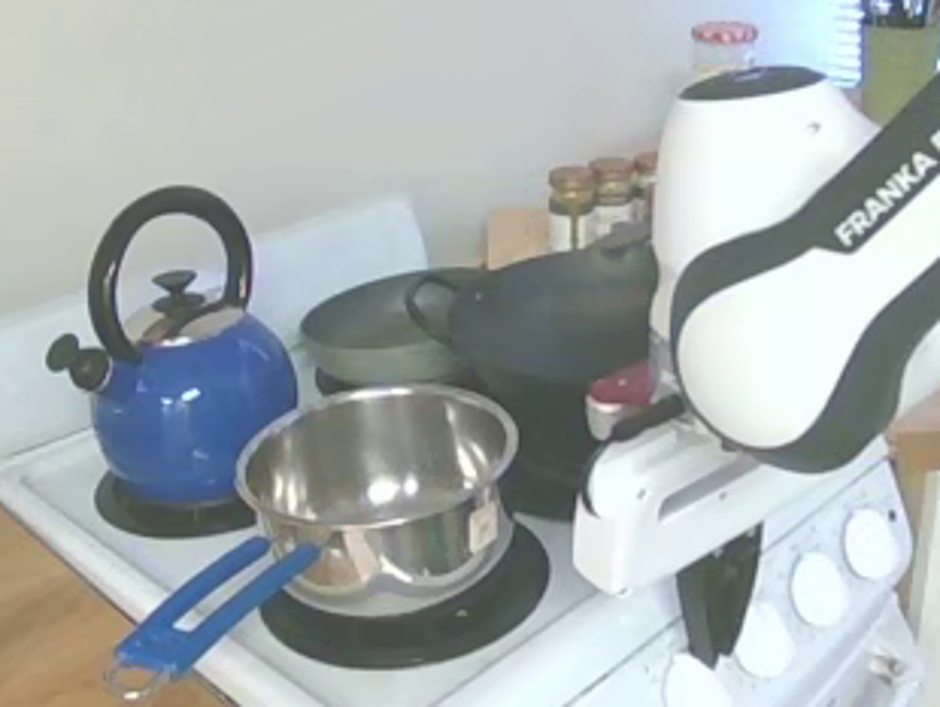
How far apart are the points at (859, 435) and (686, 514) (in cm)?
18.0
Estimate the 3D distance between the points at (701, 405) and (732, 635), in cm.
27.2
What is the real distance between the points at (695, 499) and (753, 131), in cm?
19.7
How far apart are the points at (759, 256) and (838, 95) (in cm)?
13.5
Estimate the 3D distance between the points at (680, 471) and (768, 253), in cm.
18.6
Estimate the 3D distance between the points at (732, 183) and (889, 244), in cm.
13.8
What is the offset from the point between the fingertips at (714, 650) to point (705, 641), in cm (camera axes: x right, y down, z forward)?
-0.9, -1.0, -1.5
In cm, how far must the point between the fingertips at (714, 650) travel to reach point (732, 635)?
2.0
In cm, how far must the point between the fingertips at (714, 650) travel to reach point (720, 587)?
6.2
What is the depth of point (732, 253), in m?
0.461
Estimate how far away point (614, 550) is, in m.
0.592
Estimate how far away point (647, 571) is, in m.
0.610
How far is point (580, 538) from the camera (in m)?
0.611
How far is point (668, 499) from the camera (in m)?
0.605
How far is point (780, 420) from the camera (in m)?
0.452
